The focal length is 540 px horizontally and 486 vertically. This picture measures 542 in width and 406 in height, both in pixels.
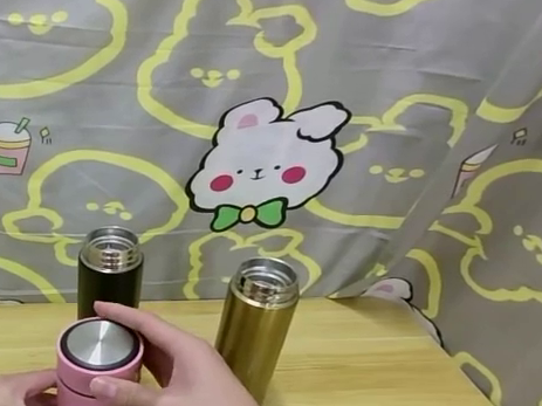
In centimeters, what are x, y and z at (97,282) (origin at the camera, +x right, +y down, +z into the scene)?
(-16.2, 8.4, 50.5)

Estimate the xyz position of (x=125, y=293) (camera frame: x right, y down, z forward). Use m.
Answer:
(-0.136, 0.097, 0.515)

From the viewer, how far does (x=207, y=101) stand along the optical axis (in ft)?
2.115

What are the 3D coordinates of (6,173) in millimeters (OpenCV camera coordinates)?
(-307, -44, 602)

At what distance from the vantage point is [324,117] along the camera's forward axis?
2.332ft

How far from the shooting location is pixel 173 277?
745 mm

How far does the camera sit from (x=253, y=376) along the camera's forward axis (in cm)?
56.1

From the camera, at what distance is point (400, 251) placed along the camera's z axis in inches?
29.12

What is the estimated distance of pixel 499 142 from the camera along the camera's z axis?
0.668m

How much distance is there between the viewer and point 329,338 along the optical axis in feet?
2.473

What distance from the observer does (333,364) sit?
70.6 centimetres

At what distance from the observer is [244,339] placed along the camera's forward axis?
53.2 centimetres
